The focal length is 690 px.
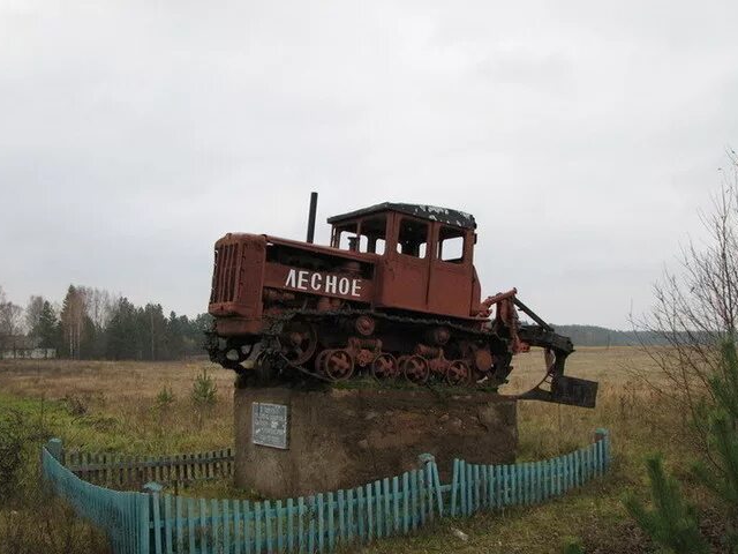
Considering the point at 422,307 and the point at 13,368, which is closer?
the point at 422,307

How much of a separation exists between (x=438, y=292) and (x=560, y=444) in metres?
4.53

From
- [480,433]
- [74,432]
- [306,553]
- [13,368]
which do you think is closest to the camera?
[306,553]

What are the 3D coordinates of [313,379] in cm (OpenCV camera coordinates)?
(-78, 142, 955)

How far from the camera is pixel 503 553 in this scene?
7.75m

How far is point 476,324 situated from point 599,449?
2.84m

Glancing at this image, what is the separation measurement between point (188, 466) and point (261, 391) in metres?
2.41

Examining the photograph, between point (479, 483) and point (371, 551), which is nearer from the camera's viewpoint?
point (371, 551)

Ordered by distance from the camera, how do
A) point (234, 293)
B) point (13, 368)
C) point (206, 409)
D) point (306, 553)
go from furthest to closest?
point (13, 368) > point (206, 409) > point (234, 293) > point (306, 553)

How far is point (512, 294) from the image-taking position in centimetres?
1203

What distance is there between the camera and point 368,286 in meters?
10.2

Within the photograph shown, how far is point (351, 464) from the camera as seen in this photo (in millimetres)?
9319

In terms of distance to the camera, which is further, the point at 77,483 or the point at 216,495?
the point at 216,495

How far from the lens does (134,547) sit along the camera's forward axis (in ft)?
22.1

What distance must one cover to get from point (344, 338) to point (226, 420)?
969 cm

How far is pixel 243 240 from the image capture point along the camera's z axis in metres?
9.03

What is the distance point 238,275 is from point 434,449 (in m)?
3.91

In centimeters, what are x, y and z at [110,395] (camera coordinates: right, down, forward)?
(-1076, 491, 2848)

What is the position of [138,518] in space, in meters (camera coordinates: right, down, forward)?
(-2.22, 2.33, 6.60)

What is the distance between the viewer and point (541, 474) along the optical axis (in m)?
9.91

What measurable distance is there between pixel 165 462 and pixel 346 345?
3.91m

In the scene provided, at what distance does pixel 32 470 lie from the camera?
11183mm

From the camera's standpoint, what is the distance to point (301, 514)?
7453 millimetres
